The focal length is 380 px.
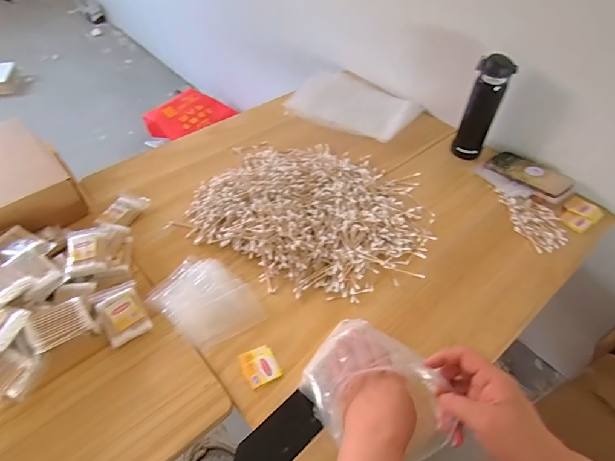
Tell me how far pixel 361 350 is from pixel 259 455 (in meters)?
0.187

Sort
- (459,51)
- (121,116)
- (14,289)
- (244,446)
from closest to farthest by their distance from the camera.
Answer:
(244,446) → (14,289) → (459,51) → (121,116)

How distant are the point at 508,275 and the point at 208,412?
1.768 ft

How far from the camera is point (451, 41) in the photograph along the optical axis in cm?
78.5

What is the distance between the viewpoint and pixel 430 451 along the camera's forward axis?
1.203ft

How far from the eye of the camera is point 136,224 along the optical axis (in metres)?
0.704

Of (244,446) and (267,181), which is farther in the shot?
(267,181)

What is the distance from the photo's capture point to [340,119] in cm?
102.2

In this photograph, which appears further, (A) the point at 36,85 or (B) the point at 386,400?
(A) the point at 36,85

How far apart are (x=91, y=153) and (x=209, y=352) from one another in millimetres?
1383

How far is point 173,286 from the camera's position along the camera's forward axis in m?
0.616

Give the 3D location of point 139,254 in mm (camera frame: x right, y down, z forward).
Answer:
(-294, 42, 676)

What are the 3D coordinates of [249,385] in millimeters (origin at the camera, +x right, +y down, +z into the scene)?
(-81, 216, 532)

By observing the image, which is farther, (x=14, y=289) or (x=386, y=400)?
(x=14, y=289)

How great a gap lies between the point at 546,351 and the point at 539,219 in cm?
51.8

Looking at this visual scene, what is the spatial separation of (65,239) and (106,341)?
19.9 centimetres

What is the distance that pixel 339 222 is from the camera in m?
0.675

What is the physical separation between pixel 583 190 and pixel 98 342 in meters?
0.941

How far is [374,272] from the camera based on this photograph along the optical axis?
63.3 cm

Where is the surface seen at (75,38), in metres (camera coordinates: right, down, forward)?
(-1.285, -1.059, 2.155)

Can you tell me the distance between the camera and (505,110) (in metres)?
0.786

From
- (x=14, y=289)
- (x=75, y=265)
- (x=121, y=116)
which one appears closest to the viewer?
(x=14, y=289)

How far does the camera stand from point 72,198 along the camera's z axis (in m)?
0.691
